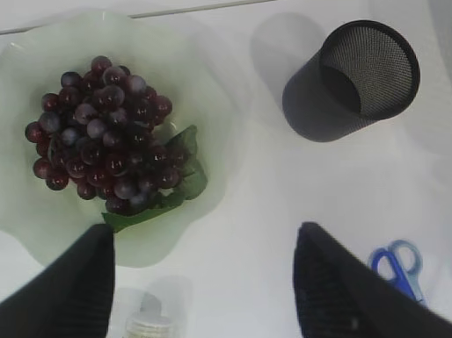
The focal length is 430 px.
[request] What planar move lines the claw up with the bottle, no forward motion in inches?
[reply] 1.6 inches left / 7.5 inches down
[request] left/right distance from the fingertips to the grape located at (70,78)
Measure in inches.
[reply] 4.5 inches left
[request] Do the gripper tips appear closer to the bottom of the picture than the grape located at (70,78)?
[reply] yep
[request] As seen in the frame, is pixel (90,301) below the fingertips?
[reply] yep
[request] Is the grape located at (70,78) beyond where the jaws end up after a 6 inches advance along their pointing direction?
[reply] yep
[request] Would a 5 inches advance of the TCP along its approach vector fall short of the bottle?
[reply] yep
